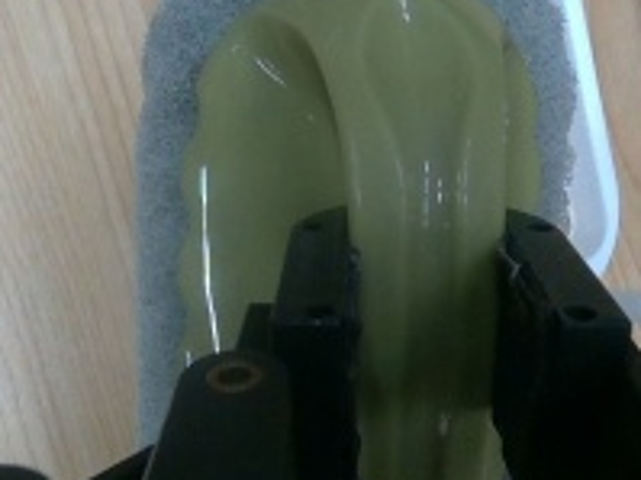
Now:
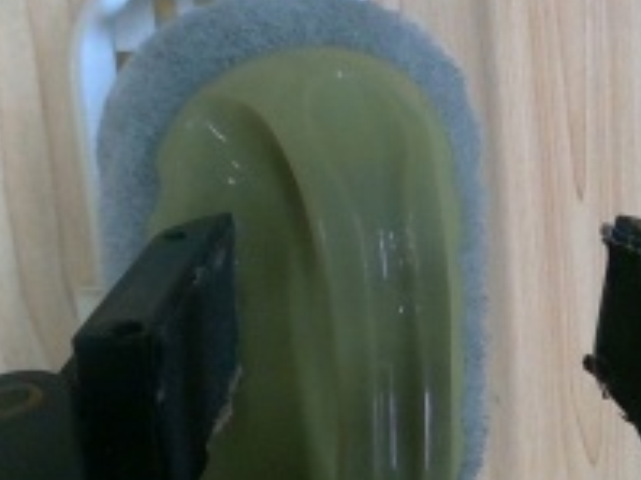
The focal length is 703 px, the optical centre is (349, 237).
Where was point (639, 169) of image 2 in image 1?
out of view
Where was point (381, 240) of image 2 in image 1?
moved
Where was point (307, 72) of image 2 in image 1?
moved
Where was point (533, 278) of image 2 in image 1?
out of view
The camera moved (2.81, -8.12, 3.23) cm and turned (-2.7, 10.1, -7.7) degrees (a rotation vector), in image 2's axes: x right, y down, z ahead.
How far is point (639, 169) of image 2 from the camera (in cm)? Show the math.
Same point in image 1: out of view, so can't triangulate
Depth ≈ 25.0 cm
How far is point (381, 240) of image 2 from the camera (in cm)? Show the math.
Same point in image 1: it moved, so can't triangulate
Depth ≈ 9.2 cm
